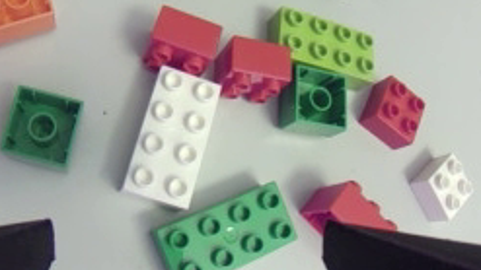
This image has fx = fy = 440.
the white brick at (x=172, y=138) span (centimetres) = 6.4
the white brick at (x=172, y=138) width estimate (centimetres) = 3.2
the green eight-stud brick at (x=222, y=237) real width (centimetres) = 3.1
the square green brick at (x=51, y=125) distance to camera (centimetres) = 19.7
